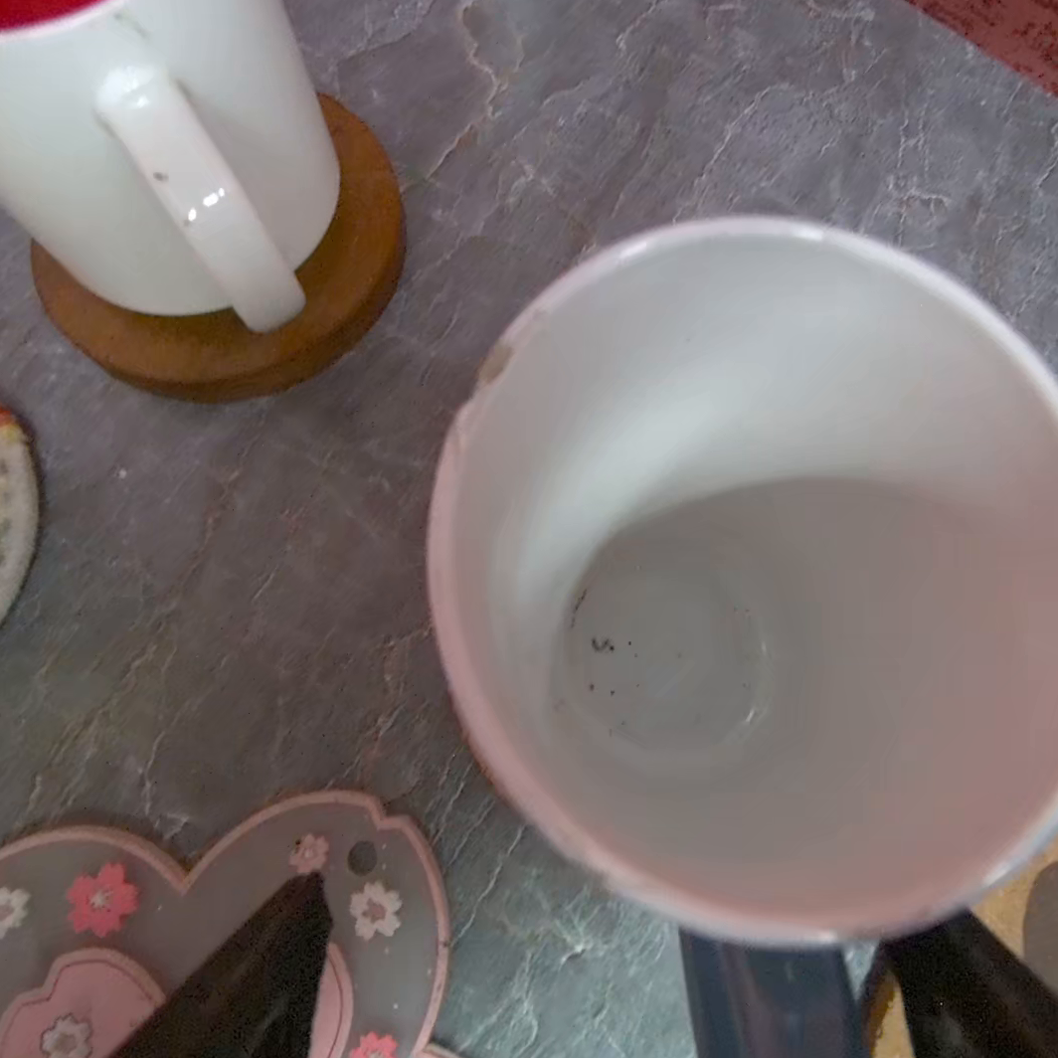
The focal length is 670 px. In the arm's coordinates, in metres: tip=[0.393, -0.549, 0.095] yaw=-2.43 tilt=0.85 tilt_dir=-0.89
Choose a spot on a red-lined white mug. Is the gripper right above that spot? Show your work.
Red-lined white mug: pixel (1, 130)
Where the gripper would land: (592, 871)
Error right in the image ≈ -0.119 m
Error up in the image ≈ 0.130 m
Image right, in the arm's axes = (cos(yaw), sin(yaw)) = (cos(-2.43), sin(-2.43)) = (-0.757, -0.653)
Image up, in the arm's axes = (-sin(yaw), cos(yaw)) = (0.653, -0.757)
Move = error right × image right + error up × image up = -0.119 × (-0.757, -0.653) + 0.130 × (0.653, -0.757) = (0.175, -0.021) m
New position = tip + move = (0.393, -0.549) + (0.175, -0.021) = (0.568, -0.570) m
Distance to move = √(0.175² + (-0.021)²) = 0.176 m
Lined up (within 0.02 m)? 0.176 ≥ 0.02, so no
